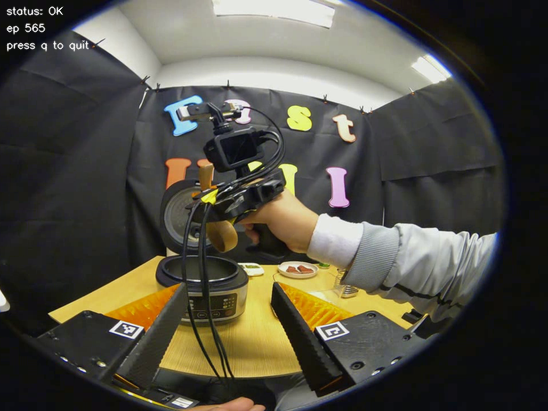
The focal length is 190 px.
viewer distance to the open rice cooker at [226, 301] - 0.322 m.
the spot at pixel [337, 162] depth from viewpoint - 1.158 m.
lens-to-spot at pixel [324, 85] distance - 1.341 m.
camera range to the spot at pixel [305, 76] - 1.328 m.
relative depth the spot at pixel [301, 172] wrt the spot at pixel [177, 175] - 0.200 m.
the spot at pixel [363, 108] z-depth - 1.303 m.
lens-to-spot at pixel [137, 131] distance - 0.820 m.
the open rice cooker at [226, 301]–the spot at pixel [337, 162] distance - 1.133 m.
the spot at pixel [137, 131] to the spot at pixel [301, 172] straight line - 1.099 m.
